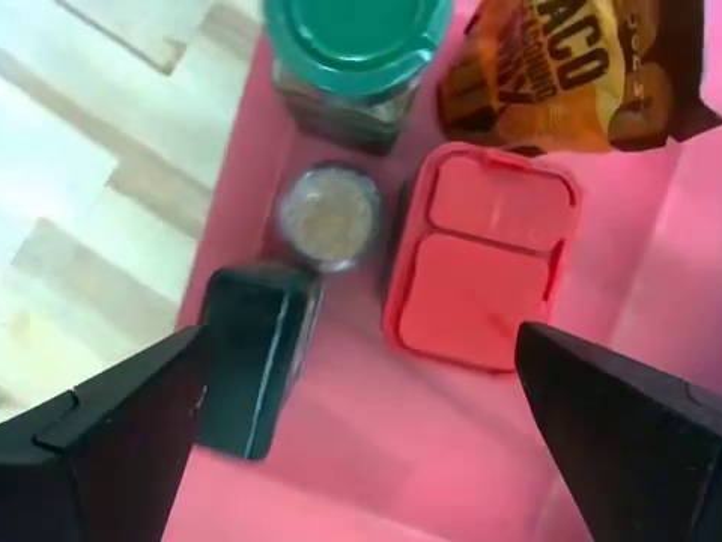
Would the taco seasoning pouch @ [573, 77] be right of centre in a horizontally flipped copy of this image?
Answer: No.
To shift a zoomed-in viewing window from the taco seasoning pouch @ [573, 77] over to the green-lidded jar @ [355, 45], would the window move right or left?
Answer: Left.
